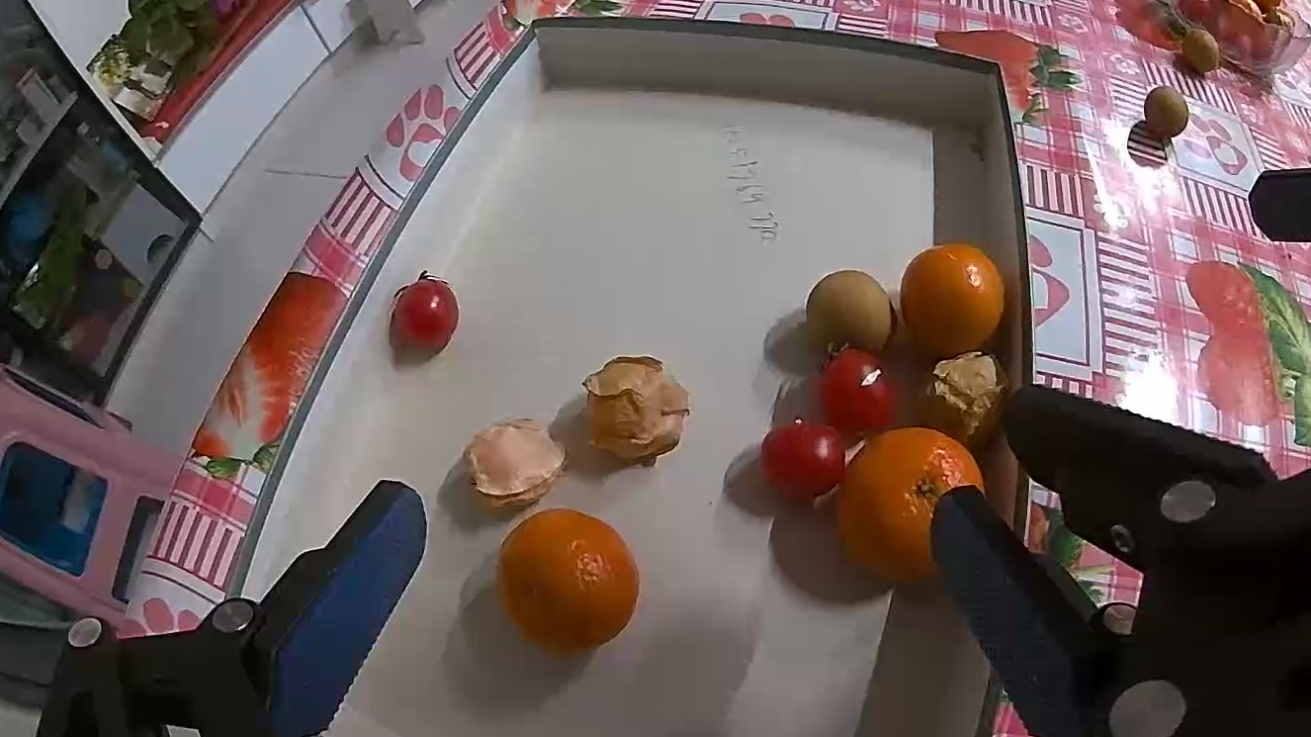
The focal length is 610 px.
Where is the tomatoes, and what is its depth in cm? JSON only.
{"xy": [857, 393], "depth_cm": 16.0}
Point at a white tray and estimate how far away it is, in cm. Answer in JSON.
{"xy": [748, 111], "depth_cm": 25.1}
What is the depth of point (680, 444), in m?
0.180
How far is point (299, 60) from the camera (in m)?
1.241
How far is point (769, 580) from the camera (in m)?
0.156
